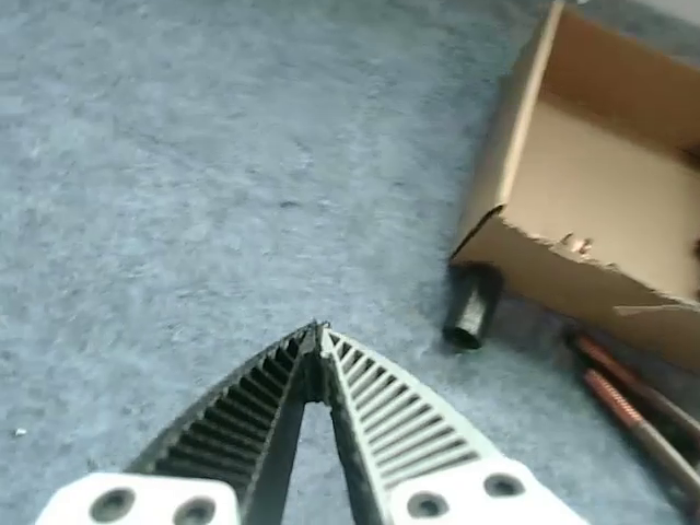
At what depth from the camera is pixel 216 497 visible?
73 mm

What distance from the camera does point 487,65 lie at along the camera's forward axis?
30.6cm

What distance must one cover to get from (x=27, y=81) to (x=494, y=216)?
22.6cm

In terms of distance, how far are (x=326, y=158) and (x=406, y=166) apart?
0.136 ft

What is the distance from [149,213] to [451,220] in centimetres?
14.0

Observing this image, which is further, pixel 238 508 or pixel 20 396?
pixel 20 396

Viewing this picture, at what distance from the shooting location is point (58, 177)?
216 mm

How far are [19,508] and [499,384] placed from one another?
0.18m

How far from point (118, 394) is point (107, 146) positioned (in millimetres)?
116

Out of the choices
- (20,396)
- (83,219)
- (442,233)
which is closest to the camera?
(20,396)

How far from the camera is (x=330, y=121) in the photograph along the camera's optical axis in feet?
0.85

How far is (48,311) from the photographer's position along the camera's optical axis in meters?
0.19

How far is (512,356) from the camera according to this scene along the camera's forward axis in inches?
8.44

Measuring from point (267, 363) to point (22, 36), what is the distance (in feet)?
0.80

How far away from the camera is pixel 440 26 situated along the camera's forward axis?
31.5 cm

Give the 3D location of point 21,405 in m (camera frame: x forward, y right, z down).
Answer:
(0.172, -0.114, 0.049)

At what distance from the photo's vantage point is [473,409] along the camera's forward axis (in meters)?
0.20

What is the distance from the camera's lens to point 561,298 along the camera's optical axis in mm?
216

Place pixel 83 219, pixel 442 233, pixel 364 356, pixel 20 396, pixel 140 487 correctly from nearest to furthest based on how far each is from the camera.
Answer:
pixel 140 487, pixel 364 356, pixel 20 396, pixel 83 219, pixel 442 233

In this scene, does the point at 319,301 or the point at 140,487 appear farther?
the point at 319,301

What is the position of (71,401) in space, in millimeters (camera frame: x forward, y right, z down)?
(175, -98, 49)

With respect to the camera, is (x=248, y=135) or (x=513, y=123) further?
(x=248, y=135)

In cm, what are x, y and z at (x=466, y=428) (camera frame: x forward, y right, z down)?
(9.1, 2.1, 3.0)
